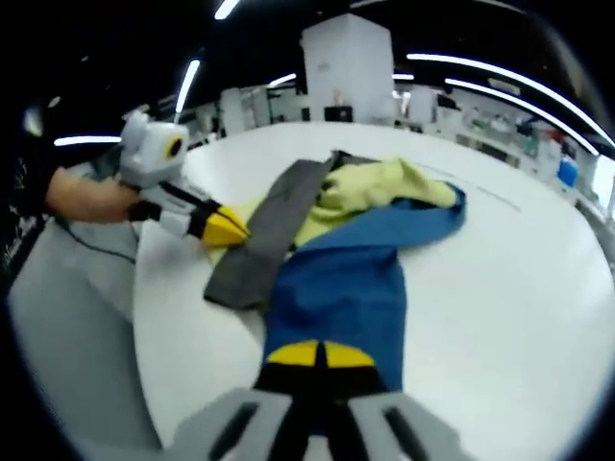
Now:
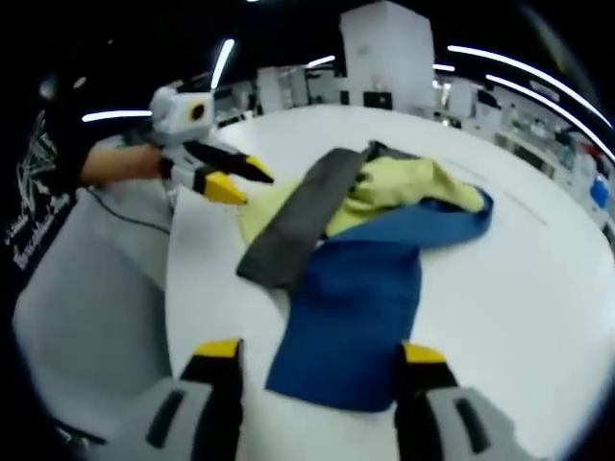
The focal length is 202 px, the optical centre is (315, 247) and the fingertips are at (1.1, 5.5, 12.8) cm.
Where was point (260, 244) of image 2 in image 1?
[226, 264]
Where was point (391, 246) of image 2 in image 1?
[366, 250]
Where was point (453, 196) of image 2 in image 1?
[424, 193]
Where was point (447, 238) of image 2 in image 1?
[423, 235]
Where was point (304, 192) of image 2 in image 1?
[268, 207]
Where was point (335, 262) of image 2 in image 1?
[308, 273]
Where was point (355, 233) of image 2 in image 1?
[325, 241]
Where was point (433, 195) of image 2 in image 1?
[405, 194]
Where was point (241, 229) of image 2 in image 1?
[206, 250]
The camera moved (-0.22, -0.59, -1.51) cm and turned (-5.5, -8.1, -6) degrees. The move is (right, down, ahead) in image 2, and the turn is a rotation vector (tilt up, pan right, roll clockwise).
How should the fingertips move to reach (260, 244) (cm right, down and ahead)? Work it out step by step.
Match in image 1: (226, 264)
Lens distortion: small
Without the rotation = (226, 264) rotated by (5.5, 8.1, 6) degrees = (258, 237)
Shift in y = 237 - 244 = -7 px, too small to triangulate
Depth ≈ 20.3 cm
Right of the camera ≈ -5.7 cm
Down from the camera ≈ -0.4 cm
From the fingertips = (right, down, depth) - fingertips = (-5.7, -0.4, 20.3) - (1.1, 5.5, 12.8) = (-6.8, -5.9, 7.5) cm
Between the fingers? no
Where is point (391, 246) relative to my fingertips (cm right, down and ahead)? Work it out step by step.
Match in image 1: (366, 250)
Lens distortion: small
Without the rotation = (366, 250) rotated by (5.5, 8.1, 6) degrees = (398, 237)
Shift in y = 237 - 246 = -9 px, too small to triangulate
Depth ≈ 15.9 cm
Right of the camera ≈ 6.3 cm
Down from the camera ≈ -0.1 cm
From the fingertips = (right, down, depth) - fingertips = (6.3, -0.1, 15.9) - (1.1, 5.5, 12.8) = (5.2, -5.6, 3.1) cm
Between the fingers? no
